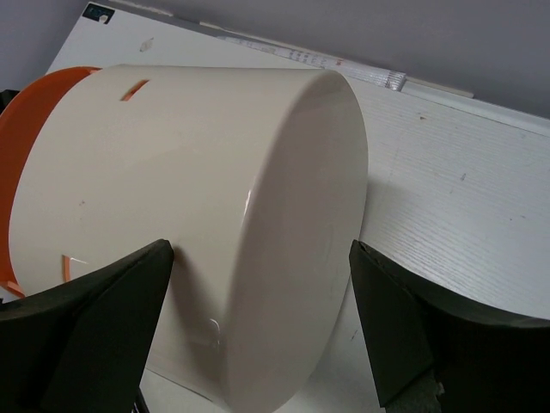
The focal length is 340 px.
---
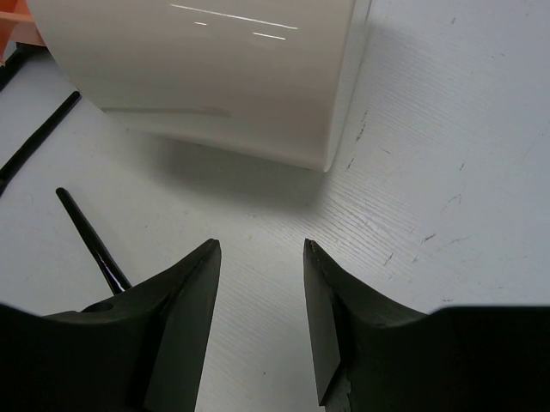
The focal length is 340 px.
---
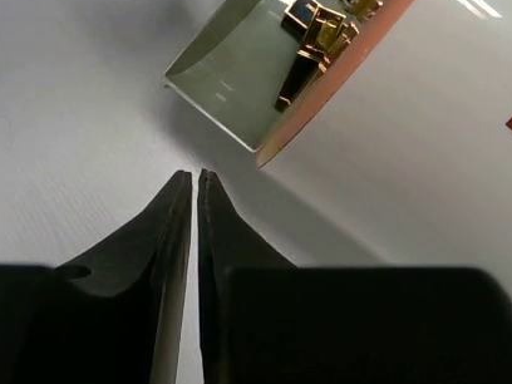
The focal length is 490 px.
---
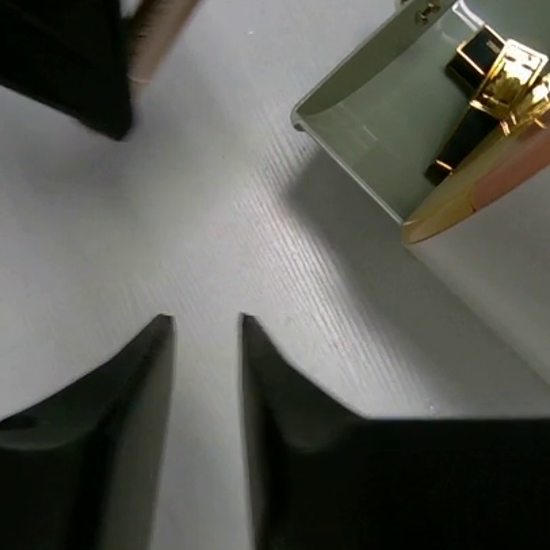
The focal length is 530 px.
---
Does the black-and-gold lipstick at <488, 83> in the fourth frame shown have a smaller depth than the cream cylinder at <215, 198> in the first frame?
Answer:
nope
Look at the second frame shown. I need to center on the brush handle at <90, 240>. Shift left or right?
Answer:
left
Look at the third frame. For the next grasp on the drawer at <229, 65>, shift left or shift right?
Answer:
right
